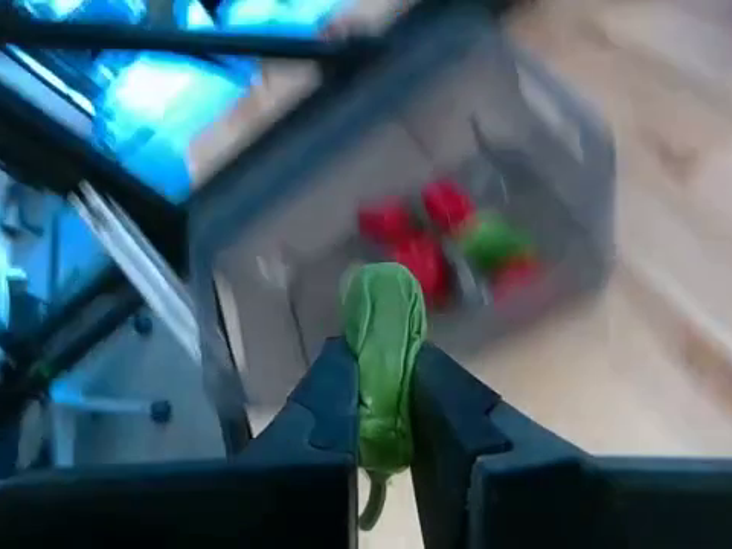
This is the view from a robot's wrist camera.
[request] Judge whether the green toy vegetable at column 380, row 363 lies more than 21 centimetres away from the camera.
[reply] No
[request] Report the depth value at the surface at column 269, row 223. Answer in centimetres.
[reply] I'd estimate 36.8 centimetres.
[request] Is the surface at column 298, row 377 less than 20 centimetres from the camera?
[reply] No
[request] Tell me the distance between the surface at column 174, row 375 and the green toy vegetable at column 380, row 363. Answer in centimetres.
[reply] I get 159.4 centimetres.
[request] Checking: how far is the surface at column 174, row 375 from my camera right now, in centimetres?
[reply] 153.4 centimetres from the camera.
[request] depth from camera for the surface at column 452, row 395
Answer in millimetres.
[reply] About 77 millimetres from the camera.
